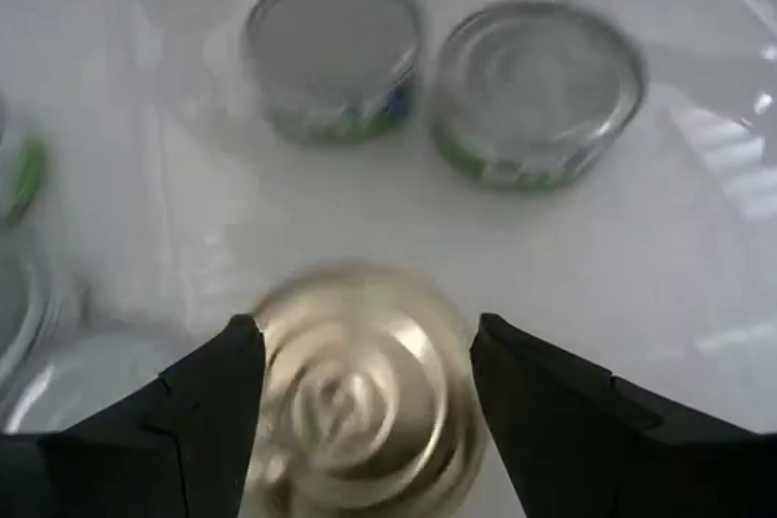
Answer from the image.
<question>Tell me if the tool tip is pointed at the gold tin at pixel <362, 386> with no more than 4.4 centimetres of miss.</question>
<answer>Yes</answer>
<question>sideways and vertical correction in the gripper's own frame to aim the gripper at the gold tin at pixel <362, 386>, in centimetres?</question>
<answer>0.2 right, 3.3 down</answer>
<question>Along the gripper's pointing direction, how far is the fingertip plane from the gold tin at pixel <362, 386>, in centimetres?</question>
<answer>3.0</answer>
